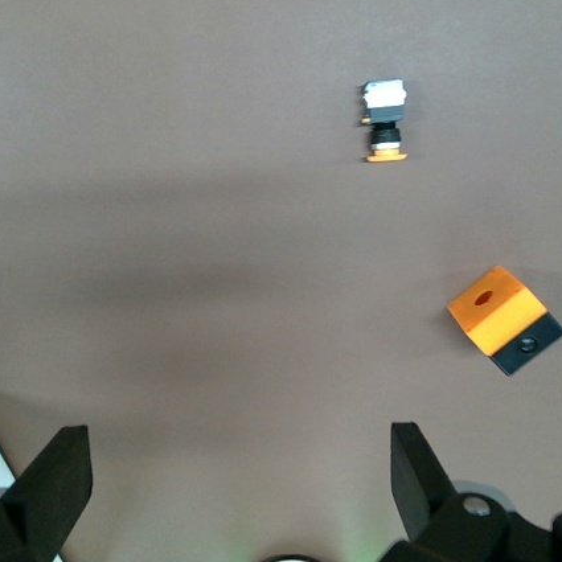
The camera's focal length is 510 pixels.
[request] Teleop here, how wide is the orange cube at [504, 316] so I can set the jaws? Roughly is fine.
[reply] approx. 72 millimetres
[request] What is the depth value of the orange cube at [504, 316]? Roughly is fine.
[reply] approx. 486 millimetres
